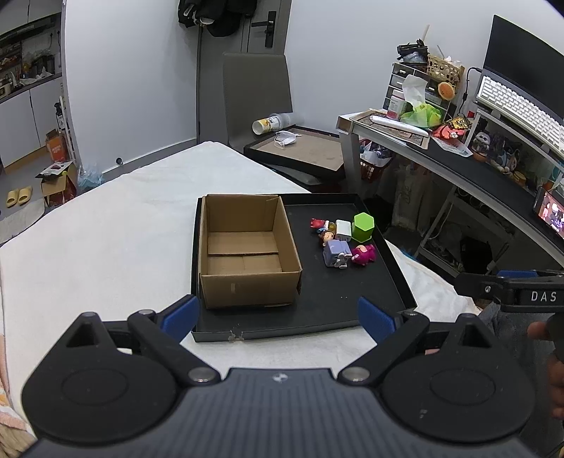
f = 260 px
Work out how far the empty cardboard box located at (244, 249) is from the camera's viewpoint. Looks like 20.8 inches.
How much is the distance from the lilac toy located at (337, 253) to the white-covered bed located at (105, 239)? It's about 20.4 inches.
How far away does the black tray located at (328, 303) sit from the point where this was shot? It's roughly 18.4 inches from the lens.
